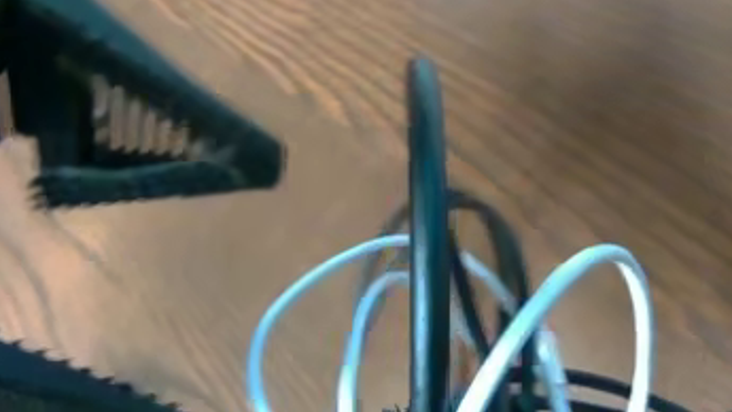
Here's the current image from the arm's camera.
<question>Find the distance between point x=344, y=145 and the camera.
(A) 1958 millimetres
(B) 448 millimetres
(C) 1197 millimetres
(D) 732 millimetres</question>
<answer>B</answer>
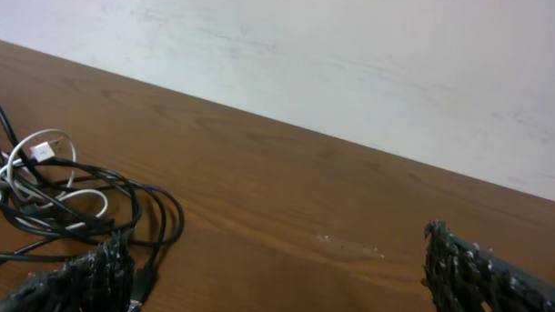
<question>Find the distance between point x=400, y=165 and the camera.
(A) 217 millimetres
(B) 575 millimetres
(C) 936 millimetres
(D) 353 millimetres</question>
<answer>B</answer>
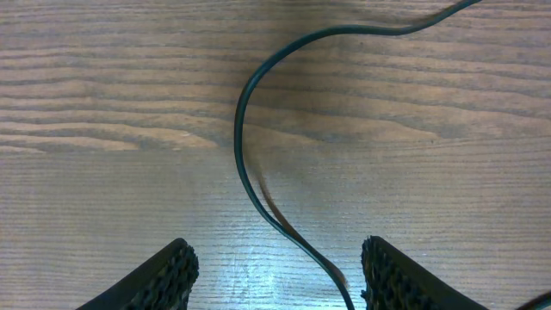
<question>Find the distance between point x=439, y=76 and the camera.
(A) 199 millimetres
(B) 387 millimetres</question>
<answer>A</answer>
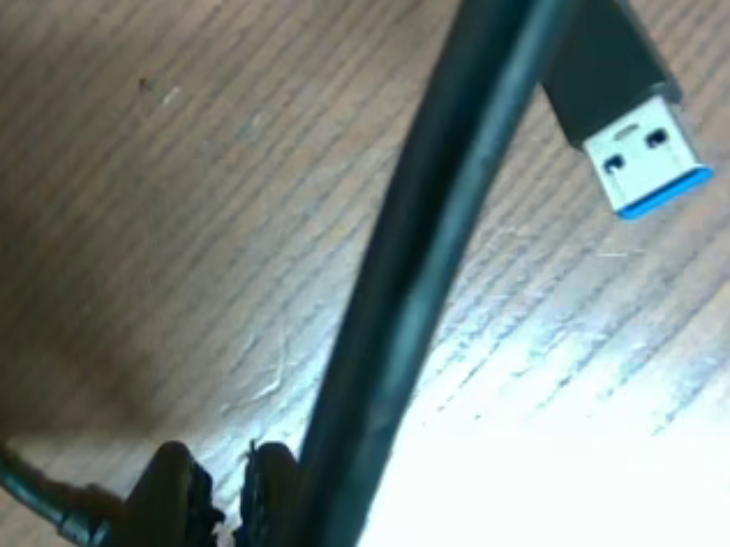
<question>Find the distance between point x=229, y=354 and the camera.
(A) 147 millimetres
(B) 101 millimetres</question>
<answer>A</answer>
